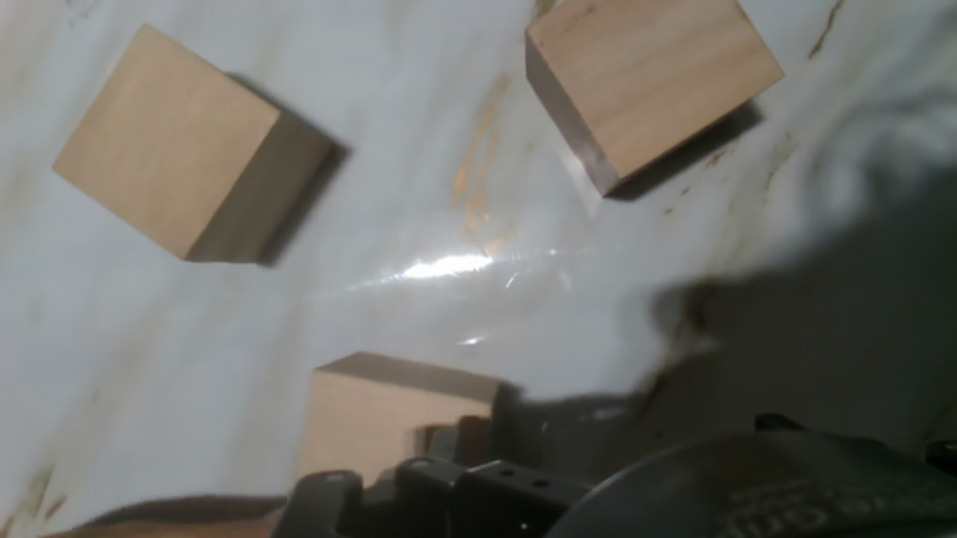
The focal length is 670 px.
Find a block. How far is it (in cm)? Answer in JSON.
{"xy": [195, 159], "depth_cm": 22.7}
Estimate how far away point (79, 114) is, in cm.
29.3
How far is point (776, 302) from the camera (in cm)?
26.9
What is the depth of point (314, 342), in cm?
28.4
